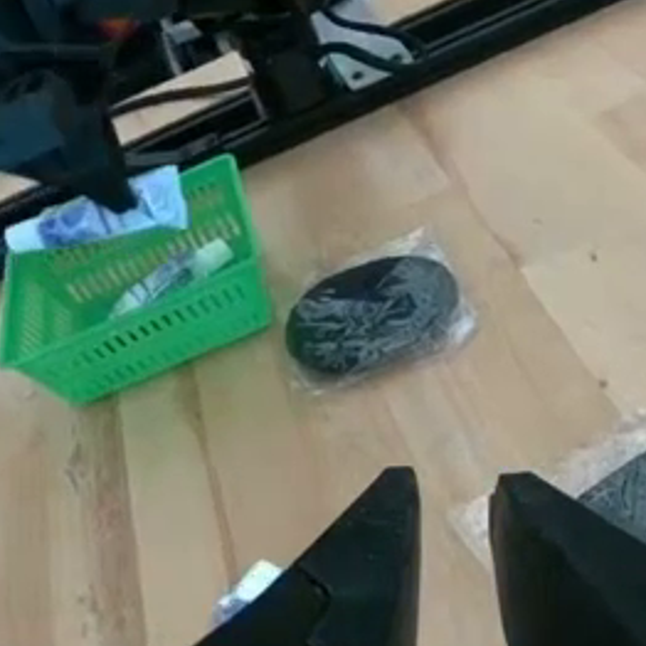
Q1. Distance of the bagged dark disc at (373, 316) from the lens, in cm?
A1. 43.3 centimeters.

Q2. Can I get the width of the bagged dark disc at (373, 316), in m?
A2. 0.097 meters.

